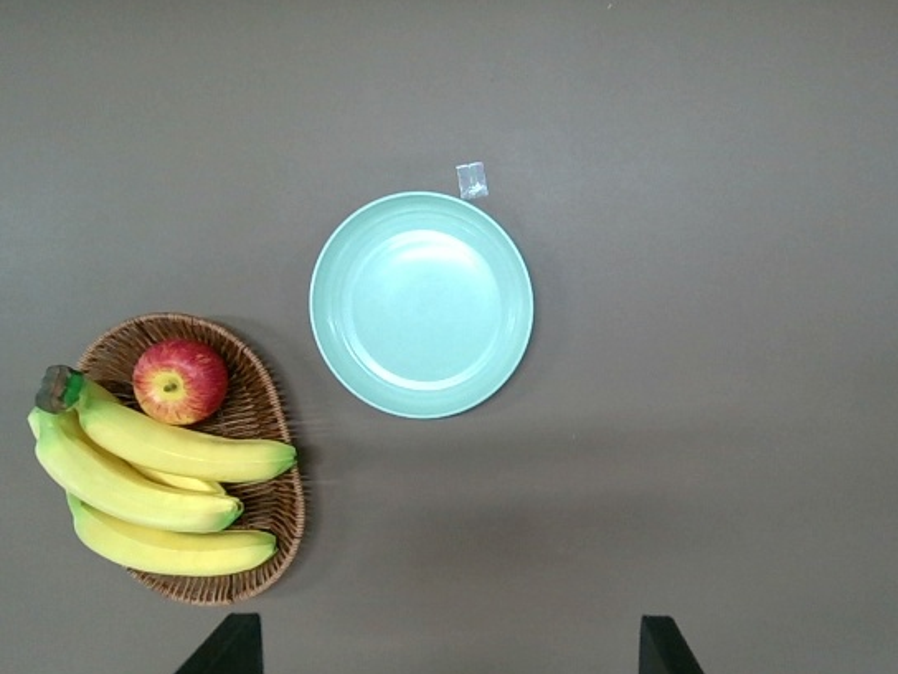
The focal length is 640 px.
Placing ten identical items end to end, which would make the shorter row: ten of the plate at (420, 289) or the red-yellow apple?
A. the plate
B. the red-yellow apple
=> B
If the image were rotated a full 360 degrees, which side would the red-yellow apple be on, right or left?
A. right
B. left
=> B
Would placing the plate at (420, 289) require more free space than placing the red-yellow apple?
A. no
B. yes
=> B
